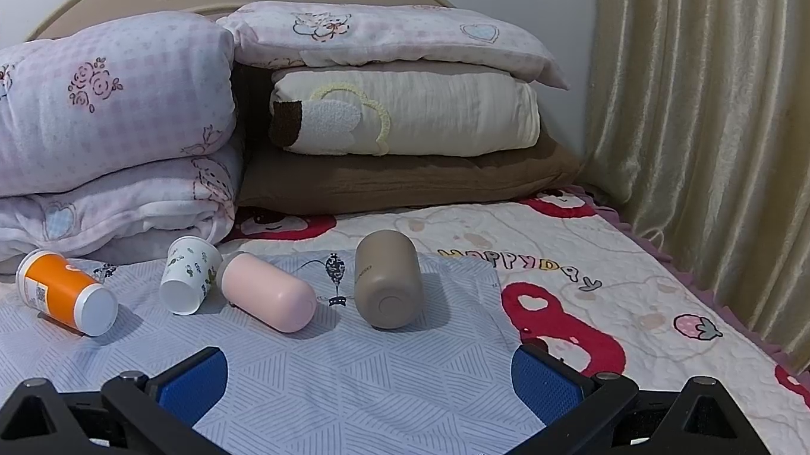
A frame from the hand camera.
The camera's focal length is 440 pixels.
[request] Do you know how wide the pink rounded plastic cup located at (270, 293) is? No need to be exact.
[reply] 61 mm
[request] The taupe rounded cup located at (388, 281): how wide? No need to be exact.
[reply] 72 mm
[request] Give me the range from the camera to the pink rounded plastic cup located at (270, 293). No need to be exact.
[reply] 459 mm
